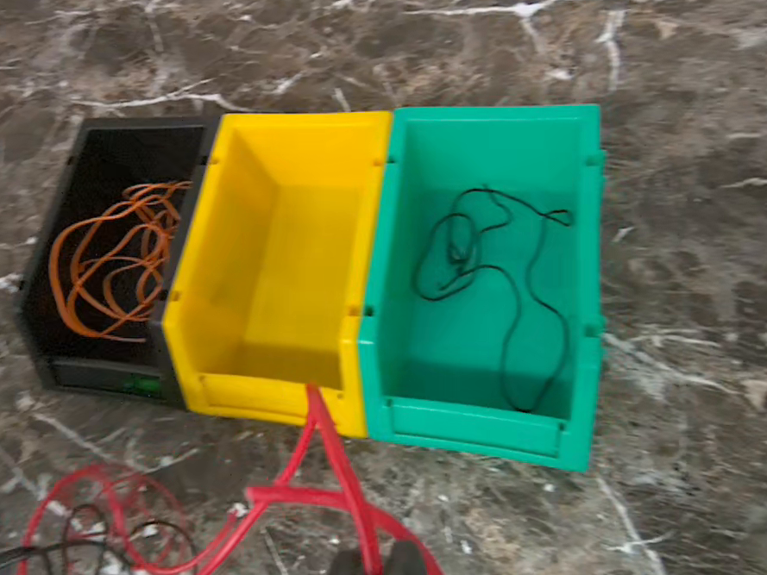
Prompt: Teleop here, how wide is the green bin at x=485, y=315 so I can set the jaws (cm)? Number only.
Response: 11.8

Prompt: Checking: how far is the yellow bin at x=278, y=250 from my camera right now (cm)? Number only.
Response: 43.0

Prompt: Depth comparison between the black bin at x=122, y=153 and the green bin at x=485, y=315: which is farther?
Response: black bin

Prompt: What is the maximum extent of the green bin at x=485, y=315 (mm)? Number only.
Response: 182

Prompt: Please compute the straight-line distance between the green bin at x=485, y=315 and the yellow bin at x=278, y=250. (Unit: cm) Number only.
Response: 15.9

